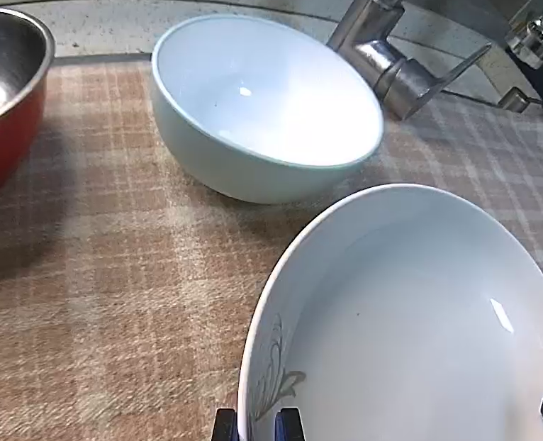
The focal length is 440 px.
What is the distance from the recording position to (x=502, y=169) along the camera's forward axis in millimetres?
364

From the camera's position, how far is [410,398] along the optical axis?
0.156 metres

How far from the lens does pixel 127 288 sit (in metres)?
0.173

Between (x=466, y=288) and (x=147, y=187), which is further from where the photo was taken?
(x=147, y=187)

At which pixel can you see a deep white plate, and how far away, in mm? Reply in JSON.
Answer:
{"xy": [416, 363], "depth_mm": 164}

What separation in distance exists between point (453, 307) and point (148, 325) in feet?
0.434

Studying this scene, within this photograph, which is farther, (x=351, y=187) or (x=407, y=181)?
(x=407, y=181)

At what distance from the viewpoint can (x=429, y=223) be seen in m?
0.176

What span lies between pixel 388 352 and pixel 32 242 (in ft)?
0.512

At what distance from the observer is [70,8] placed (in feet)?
1.049

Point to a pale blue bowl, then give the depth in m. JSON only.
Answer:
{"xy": [260, 108], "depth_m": 0.226}

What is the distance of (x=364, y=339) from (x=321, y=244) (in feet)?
0.138

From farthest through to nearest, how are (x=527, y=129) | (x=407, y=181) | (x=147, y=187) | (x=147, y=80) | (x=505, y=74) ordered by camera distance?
(x=505, y=74), (x=527, y=129), (x=407, y=181), (x=147, y=80), (x=147, y=187)

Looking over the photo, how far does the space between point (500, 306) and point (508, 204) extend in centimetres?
18.6

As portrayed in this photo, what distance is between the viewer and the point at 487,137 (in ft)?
1.257

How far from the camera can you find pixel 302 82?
0.748ft

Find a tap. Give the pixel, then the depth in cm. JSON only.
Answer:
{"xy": [373, 25], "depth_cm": 29.3}

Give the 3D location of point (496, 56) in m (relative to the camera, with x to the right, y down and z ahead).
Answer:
(0.319, -0.252, 0.542)

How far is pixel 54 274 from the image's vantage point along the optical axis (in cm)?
16.4

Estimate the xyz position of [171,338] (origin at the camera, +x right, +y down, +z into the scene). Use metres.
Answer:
(-0.041, 0.047, 0.169)
